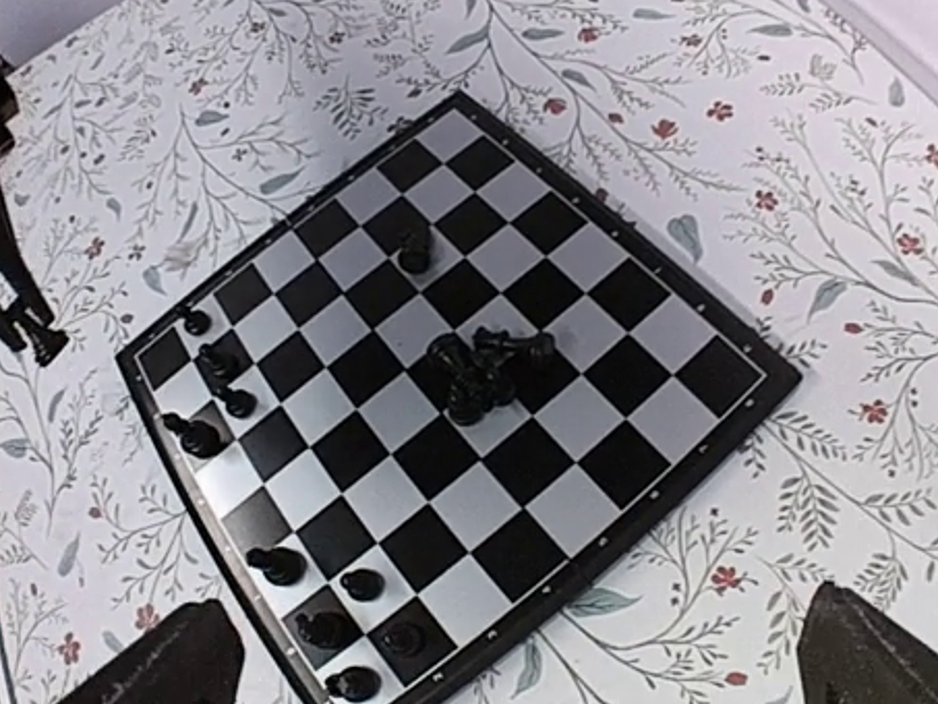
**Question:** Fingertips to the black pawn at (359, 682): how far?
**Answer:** The fingertips are 23.4 cm from the black pawn at (359, 682).

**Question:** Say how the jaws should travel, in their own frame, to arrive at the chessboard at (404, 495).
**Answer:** The hand-frame displacement from the fingertips to the chessboard at (404, 495) is 4.9 cm left, 14.3 cm down and 18.8 cm forward.

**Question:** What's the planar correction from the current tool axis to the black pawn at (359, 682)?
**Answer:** In the gripper's frame, pointing the fingers straight at the black pawn at (359, 682) calls for a shift of 6.7 cm left and 19.3 cm down.

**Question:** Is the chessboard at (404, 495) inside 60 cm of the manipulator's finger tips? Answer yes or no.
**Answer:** Yes.

